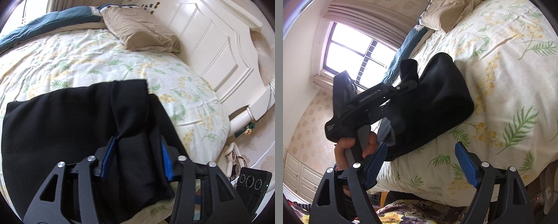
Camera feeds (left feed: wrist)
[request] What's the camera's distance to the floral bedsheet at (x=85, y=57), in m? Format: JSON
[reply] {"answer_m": 0.280}
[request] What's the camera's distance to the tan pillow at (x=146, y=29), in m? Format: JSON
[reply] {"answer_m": 0.391}
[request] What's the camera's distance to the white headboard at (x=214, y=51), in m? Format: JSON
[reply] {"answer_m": 0.373}
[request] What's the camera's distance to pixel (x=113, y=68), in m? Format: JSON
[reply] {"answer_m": 0.283}
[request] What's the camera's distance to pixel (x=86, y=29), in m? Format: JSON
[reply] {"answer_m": 0.428}
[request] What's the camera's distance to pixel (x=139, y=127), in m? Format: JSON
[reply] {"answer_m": 0.141}
